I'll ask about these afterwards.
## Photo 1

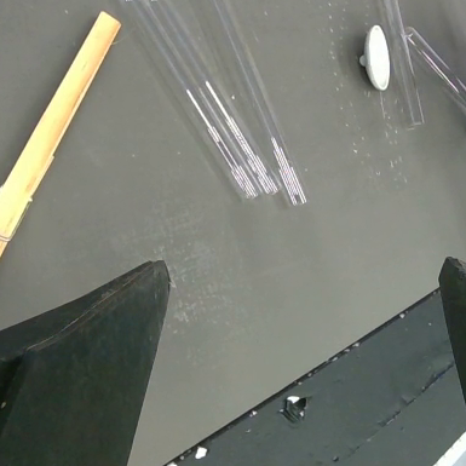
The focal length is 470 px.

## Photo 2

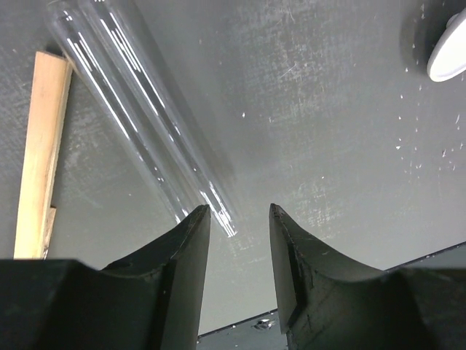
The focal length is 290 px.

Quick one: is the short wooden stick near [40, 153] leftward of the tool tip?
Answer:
Yep.
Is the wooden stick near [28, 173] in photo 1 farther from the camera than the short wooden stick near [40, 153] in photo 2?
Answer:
Yep.
